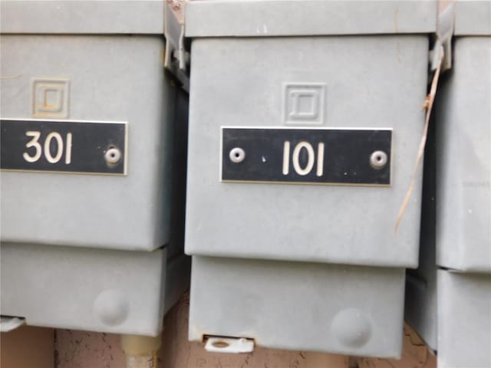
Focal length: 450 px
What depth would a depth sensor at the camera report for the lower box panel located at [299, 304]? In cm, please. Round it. 37 centimeters
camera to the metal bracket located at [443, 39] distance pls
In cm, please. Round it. 36 centimeters
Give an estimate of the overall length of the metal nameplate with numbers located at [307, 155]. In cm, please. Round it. 13 centimeters
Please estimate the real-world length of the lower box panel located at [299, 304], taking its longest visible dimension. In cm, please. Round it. 17 centimeters
